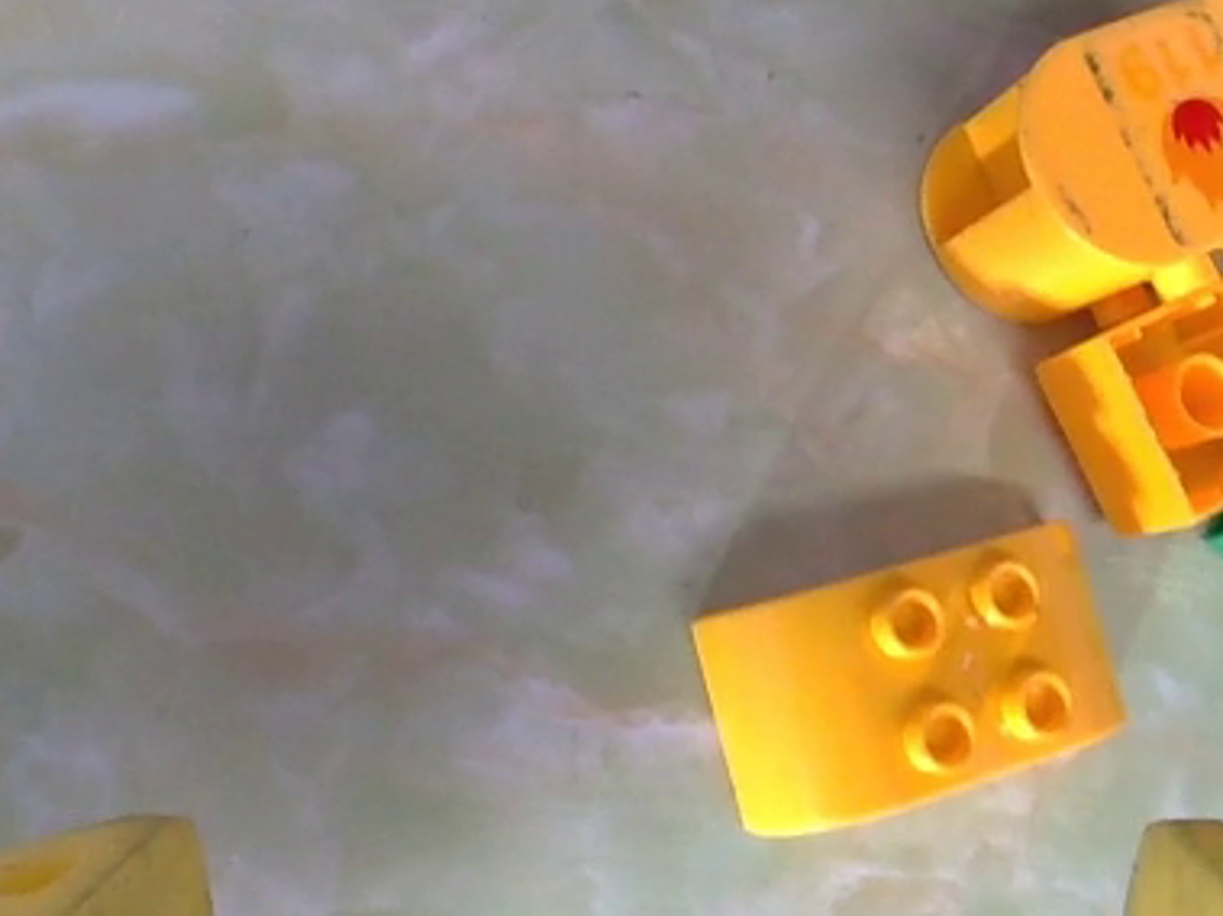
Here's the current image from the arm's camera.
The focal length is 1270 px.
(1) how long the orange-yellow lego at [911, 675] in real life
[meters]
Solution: It measures roughly 0.057 meters.
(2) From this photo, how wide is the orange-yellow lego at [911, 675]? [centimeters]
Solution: Somewhere near 3.2 centimeters.
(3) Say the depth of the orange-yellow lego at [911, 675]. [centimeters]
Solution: Its depth is about 17.5 centimeters.
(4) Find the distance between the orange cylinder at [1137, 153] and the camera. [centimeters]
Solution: 19.1 centimeters or so.
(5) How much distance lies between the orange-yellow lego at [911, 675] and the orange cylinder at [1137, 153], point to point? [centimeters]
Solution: That's roughly 8.6 centimeters.
